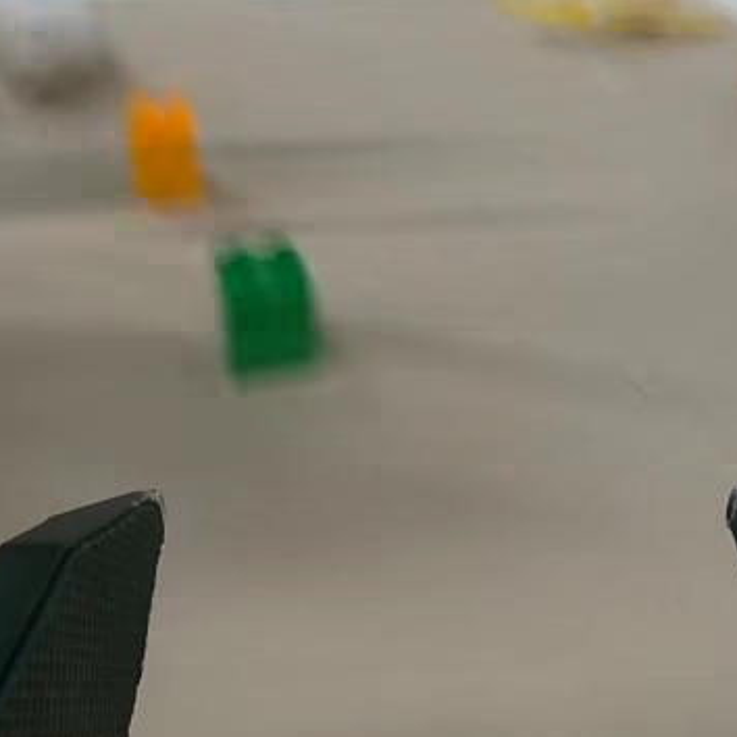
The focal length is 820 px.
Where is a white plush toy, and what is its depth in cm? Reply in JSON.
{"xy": [51, 40], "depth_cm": 46.9}
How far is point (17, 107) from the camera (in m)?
0.47
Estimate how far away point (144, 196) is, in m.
0.38
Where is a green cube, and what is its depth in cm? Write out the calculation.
Position in the image: (271, 332)
Edge pixels: (259, 239), (275, 369)
Size in the image = √((275 - 259)² + (369 - 239)²) = 131 px
Physical size ≈ 4.6 cm
Depth = focal length × physical size / size in the image = 820 × 4.6 / 131 = 28.8 cm
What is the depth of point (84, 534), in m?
0.08
